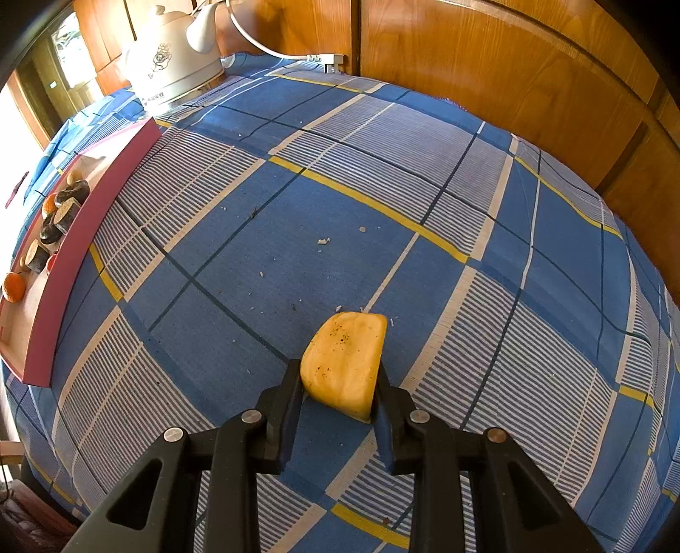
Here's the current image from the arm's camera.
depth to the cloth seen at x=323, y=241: 6 inches
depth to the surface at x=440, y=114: 8 inches
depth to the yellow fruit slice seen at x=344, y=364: 4 inches
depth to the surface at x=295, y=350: 5 inches
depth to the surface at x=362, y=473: 4 inches
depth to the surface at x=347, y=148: 7 inches
